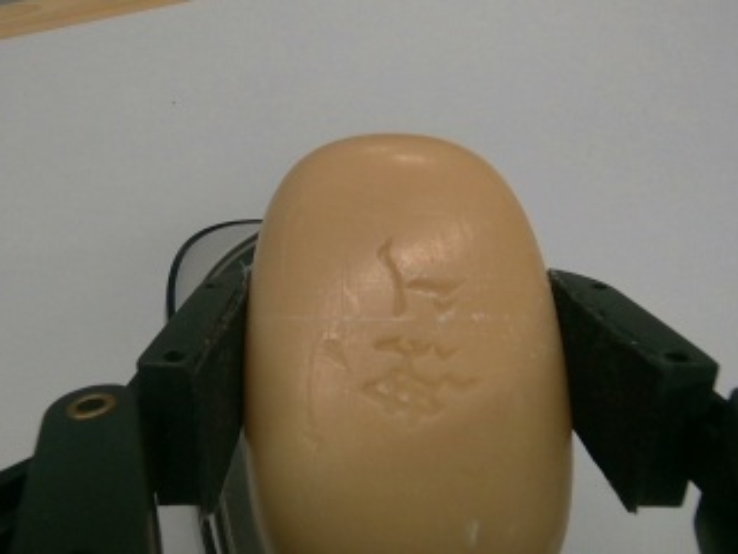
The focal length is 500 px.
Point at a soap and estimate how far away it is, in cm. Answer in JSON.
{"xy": [409, 407], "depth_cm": 7.4}
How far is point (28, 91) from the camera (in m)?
0.27
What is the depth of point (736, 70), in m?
0.28
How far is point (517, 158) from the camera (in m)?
0.24
